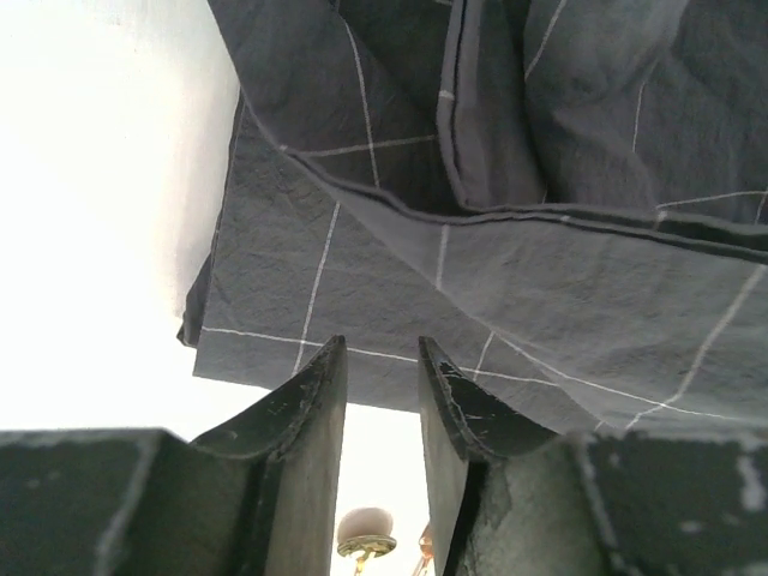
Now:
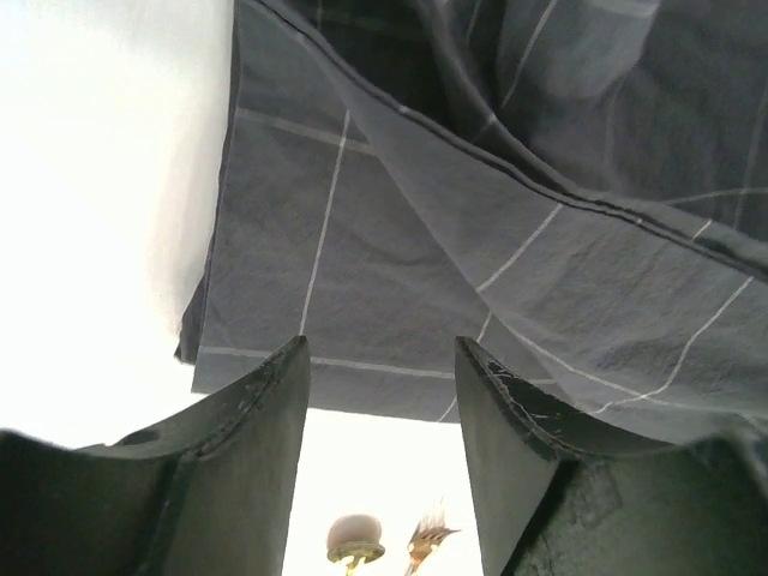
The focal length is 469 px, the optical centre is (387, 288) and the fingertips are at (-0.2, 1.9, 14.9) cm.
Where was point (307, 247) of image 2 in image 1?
[318, 226]
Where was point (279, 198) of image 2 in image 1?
[290, 173]
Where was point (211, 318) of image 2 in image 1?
[216, 296]
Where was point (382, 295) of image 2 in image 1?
[394, 280]
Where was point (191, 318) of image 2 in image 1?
[195, 297]
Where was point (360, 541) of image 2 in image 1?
[371, 535]
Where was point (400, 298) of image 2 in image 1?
[413, 283]
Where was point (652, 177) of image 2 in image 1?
[678, 171]
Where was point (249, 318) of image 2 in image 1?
[255, 298]
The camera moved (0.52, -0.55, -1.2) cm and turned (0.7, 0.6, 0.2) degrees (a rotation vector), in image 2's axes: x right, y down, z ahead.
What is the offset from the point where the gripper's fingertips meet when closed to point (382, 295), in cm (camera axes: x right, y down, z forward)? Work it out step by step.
Same point in image 1: (394, 280)
Lens distortion: small
Without the rotation = (394, 280) rotated by (-0.7, -0.6, -0.2) degrees = (389, 286)
Disparity in y = 286 - 295 = -9 px, too small to triangulate
Estimated depth: about 22.0 cm
Right of the camera = (x - centre x) * depth / focal length = (382 - 387) * 22.0 / 469 = -0.2 cm
Down from the camera = (y - centre y) * depth / focal length = (295 - 288) * 22.0 / 469 = 0.3 cm
Offset = (right, down, depth) - fingertips = (-0.2, 0.3, 22.0) - (-0.2, 1.9, 14.9) = (0.0, -1.6, 7.1) cm
If I closed now, would that point be between the fingertips? no
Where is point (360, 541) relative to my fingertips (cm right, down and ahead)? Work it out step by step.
Same point in image 1: (371, 535)
Lens distortion: small
Without the rotation = (371, 535) rotated by (-0.7, -0.6, -0.2) degrees = (367, 543)
Disparity in x = 367 - 360 = 7 px, too small to triangulate
Estimated depth: about 31.4 cm
Right of the camera: about -1.8 cm
Down from the camera: about 17.1 cm
Offset = (right, down, depth) - fingertips = (-1.8, 17.1, 31.4) - (-0.2, 1.9, 14.9) = (-1.6, 15.2, 16.5) cm
If I closed now, would that point be between the fingertips? no
